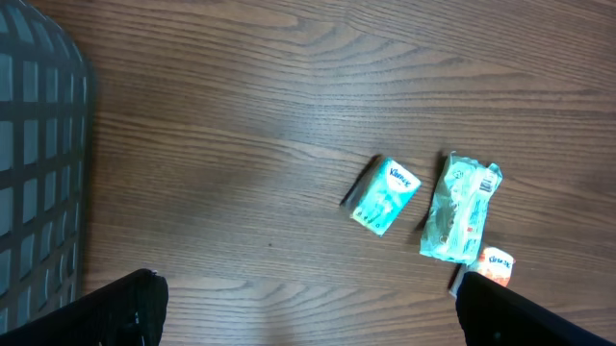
<question>Tell me how wide the teal packet near [386, 186] is. [millimetres] A rough figure will do. Leave out the unit.</question>
<answer>56</answer>
<question>Need depth of the teal packet near [386, 186] from the camera. [millimetres] A rough figure will do. Leave out the unit.</question>
<answer>324</answer>
